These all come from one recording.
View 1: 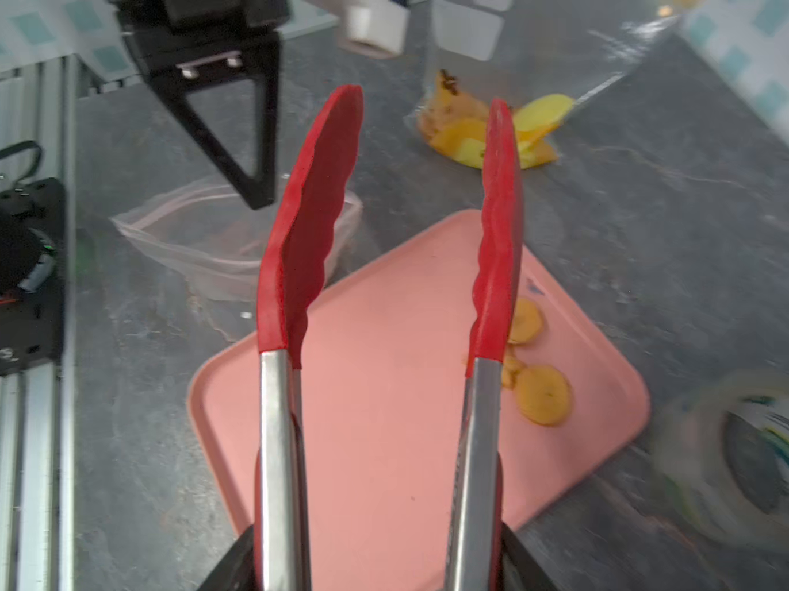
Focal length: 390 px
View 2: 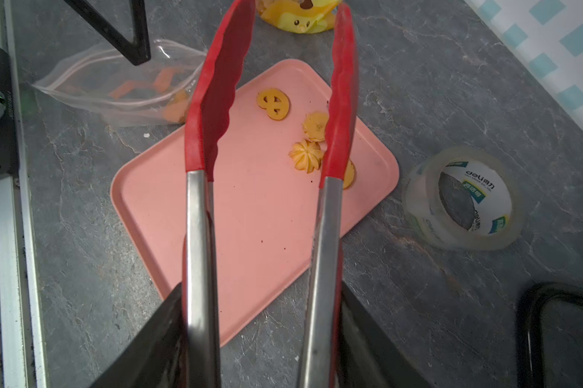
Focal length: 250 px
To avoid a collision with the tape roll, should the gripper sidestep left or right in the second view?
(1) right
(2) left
(2) left

